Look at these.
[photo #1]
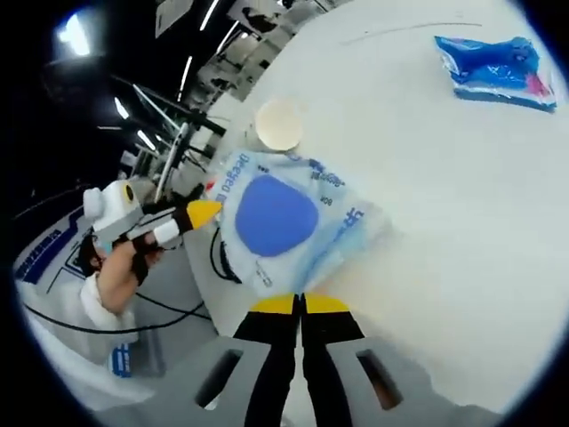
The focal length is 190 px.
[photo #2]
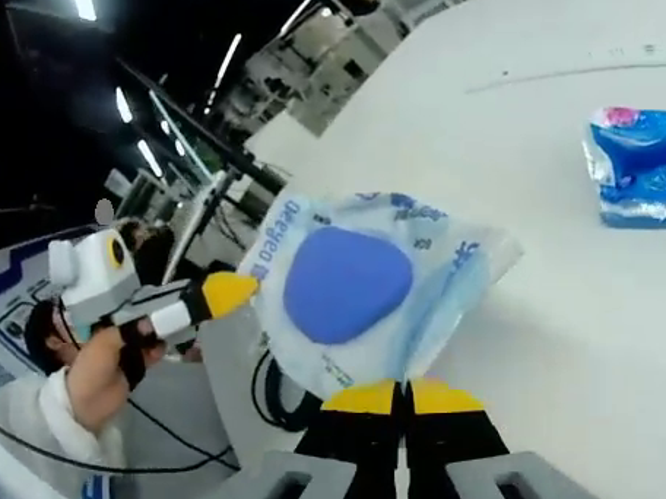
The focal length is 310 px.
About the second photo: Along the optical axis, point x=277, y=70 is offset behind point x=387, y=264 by 4230 millimeters.
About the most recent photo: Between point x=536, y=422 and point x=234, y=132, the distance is 5509 millimeters.
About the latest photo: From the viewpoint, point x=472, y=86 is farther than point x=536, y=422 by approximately 228 millimeters.
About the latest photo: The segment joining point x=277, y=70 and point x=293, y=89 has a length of 445 millimeters.
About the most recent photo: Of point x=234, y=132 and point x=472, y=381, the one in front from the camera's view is point x=472, y=381.
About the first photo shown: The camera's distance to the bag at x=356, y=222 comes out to 126 millimeters.
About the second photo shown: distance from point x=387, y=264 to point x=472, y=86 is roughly 336 millimeters
